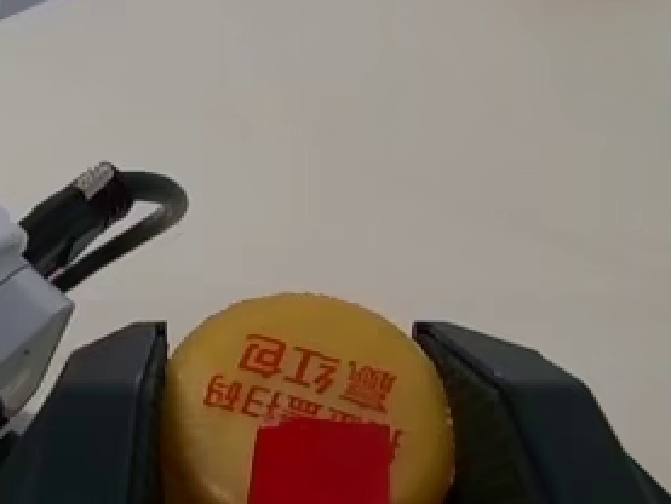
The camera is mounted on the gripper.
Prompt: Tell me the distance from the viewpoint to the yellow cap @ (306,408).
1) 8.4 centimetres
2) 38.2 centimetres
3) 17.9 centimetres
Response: 1)

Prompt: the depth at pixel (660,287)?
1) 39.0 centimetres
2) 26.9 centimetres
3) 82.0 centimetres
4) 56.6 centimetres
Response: 1)

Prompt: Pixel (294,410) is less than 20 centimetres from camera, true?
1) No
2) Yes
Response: 2)

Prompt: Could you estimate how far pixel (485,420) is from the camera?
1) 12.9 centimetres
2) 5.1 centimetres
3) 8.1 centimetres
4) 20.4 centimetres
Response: 3)

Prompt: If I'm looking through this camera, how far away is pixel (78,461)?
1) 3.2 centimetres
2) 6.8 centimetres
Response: 2)

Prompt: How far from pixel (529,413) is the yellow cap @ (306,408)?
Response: 1.9 centimetres

